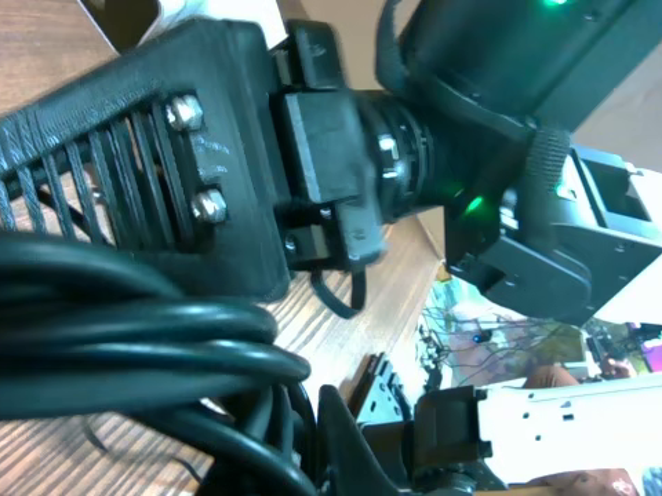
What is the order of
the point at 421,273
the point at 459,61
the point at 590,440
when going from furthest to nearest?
1. the point at 421,273
2. the point at 590,440
3. the point at 459,61

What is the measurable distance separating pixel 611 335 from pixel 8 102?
2189 mm

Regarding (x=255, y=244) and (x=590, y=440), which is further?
(x=590, y=440)

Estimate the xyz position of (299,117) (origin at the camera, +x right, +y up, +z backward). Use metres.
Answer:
(-0.008, 0.032, -0.109)

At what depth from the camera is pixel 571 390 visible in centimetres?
35.1

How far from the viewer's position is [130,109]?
3.70 inches

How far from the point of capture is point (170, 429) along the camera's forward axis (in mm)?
71

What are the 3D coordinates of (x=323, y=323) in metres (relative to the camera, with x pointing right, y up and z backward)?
(-0.010, -0.088, -0.525)

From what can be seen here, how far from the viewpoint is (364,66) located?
80.6cm

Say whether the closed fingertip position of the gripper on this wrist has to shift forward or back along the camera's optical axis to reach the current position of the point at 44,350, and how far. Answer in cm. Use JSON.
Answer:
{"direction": "back", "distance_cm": 3.3}

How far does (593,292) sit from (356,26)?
71.6 centimetres

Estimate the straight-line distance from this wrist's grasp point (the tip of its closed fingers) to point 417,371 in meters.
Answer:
0.60

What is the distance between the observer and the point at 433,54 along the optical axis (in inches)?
5.86

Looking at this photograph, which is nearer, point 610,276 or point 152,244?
point 152,244

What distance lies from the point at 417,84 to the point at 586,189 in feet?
0.30

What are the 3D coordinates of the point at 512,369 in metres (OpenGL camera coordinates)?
(0.883, -0.598, -2.231)

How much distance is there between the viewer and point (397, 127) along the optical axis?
0.511 ft

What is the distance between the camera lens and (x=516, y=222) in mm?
175

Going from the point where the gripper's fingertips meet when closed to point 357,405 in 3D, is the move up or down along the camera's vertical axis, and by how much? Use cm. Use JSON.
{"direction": "down", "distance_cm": 14.3}

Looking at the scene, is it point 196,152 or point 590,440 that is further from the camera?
point 590,440

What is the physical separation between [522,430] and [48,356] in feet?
1.20

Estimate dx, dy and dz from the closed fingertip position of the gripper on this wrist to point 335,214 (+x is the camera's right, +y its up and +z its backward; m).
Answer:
(0.007, 0.042, -0.018)

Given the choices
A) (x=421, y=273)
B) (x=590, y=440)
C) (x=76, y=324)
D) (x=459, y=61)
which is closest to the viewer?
(x=76, y=324)

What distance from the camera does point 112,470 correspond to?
284 mm

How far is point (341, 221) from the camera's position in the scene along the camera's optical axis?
4.45 inches

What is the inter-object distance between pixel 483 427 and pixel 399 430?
0.290 ft

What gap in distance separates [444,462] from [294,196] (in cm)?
33.5
